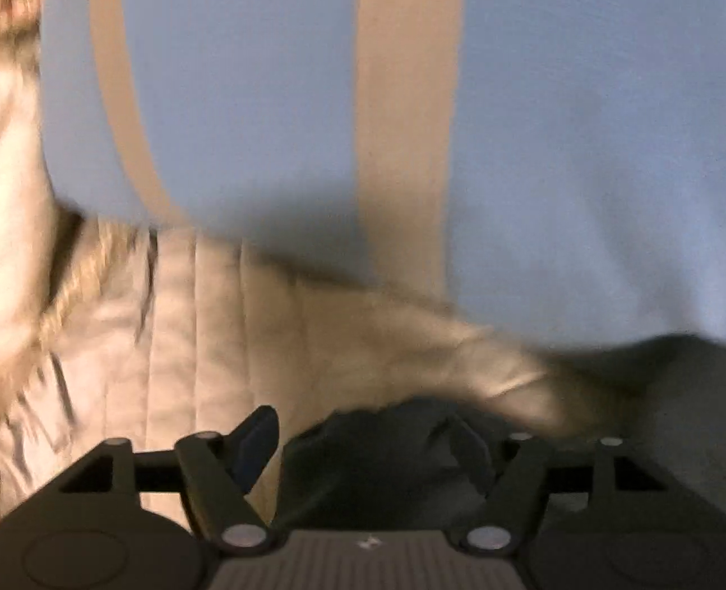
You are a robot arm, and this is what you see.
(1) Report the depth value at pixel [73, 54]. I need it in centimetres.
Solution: About 17.1 centimetres.
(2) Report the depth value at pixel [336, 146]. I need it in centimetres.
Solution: About 14.5 centimetres.
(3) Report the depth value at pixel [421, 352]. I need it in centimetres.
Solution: About 23.2 centimetres.
